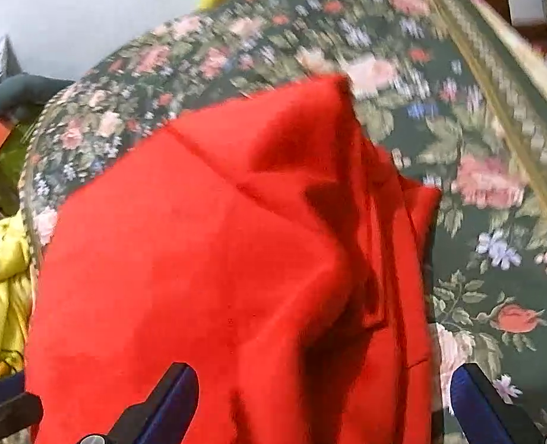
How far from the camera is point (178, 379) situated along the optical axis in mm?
95

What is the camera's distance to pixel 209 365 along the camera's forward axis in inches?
5.18

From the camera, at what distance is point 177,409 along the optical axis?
0.088m

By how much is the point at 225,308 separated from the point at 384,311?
63 millimetres

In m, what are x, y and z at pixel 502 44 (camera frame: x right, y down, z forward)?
(0.220, -0.191, 0.286)

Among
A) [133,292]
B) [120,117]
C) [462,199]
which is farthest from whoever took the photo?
[120,117]

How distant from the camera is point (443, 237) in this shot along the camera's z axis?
0.610 feet

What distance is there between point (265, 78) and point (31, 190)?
0.425 meters

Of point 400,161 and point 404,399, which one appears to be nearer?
point 404,399

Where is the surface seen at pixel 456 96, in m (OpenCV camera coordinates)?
(0.144, -0.107, 0.259)

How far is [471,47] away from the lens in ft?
0.942

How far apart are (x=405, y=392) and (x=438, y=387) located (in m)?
0.017

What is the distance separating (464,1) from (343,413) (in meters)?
0.458

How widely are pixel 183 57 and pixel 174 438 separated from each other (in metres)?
0.510

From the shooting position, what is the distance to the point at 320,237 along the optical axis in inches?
5.38

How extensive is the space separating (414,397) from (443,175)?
153 millimetres

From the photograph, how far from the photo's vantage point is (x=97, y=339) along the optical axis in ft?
0.540

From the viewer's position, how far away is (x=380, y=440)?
104mm

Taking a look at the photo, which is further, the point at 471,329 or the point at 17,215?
the point at 17,215

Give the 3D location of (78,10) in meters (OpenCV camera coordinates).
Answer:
(-0.798, -0.861, 1.129)

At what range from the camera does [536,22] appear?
88.1 centimetres

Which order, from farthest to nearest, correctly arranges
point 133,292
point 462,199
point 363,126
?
point 363,126
point 462,199
point 133,292

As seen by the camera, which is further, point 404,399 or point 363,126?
point 363,126
